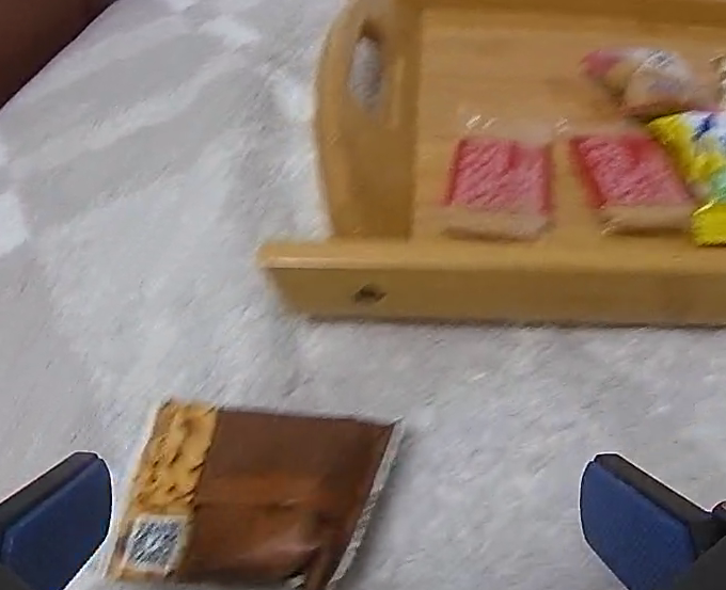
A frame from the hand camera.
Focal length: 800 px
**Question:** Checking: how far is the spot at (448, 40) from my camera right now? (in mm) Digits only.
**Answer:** 389

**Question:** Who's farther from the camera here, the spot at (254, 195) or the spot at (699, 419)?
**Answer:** spot at (254, 195)

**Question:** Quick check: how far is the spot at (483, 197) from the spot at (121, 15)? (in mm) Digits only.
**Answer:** 375

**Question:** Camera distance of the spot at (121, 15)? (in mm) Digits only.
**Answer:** 528

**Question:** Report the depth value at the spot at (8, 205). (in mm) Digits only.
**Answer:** 330

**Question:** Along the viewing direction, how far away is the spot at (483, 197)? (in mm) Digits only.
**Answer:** 269

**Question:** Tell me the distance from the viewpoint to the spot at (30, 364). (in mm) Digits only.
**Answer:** 251

